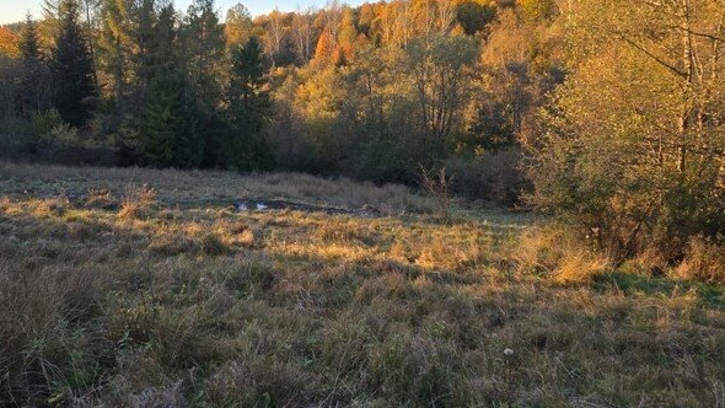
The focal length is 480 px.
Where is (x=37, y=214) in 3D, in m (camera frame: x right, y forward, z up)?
(-7.53, 10.38, -0.24)

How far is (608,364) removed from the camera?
4.65 metres

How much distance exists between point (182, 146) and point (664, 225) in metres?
25.4

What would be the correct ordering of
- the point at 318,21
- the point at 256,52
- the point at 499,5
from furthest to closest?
the point at 318,21 > the point at 499,5 > the point at 256,52

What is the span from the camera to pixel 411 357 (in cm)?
406

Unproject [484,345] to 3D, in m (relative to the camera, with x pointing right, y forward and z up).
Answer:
(1.08, 4.78, -1.28)

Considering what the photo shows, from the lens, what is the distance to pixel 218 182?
23.2 meters

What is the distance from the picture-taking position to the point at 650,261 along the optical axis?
9526 mm

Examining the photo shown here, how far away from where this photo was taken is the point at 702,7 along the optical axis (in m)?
10.3

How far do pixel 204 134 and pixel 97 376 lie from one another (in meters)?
28.6

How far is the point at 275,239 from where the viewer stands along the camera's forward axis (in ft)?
33.9

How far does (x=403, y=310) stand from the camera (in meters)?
5.66

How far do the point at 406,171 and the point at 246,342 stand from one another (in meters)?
28.4

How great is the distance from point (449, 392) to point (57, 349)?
2.86 m

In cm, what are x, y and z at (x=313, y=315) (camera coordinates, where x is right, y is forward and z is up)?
(-57, 529, -117)

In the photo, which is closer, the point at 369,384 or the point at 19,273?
the point at 369,384

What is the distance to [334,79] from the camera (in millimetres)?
35126

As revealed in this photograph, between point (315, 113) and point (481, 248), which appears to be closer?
point (481, 248)

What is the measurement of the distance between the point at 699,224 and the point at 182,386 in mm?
10069

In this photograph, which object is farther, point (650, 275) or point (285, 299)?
point (650, 275)

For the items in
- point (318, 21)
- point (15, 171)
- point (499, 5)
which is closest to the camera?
point (15, 171)

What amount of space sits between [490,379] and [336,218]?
10.8m

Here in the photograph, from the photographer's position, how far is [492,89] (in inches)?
1296
